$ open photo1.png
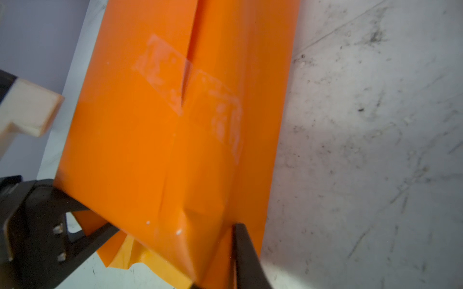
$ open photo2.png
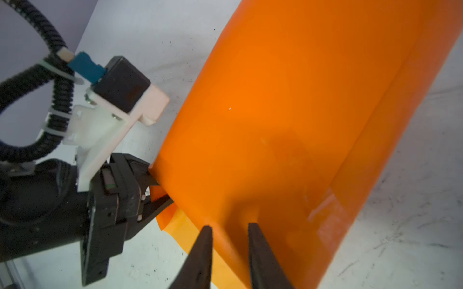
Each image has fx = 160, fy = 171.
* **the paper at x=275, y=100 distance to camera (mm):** 107
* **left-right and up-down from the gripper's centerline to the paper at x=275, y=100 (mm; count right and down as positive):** (32, -61)
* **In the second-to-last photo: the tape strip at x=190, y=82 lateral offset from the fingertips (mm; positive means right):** -16
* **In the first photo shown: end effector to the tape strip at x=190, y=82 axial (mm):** 14
